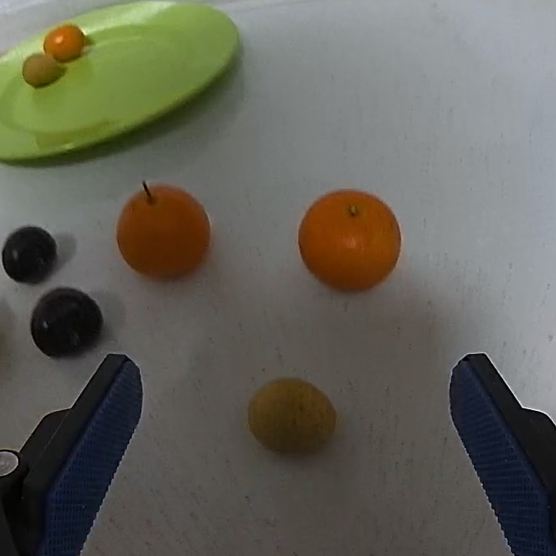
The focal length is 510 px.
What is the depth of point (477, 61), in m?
0.345
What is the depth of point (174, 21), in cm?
39.0
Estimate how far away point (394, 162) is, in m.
0.267
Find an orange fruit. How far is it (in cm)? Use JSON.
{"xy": [350, 228], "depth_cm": 19.2}
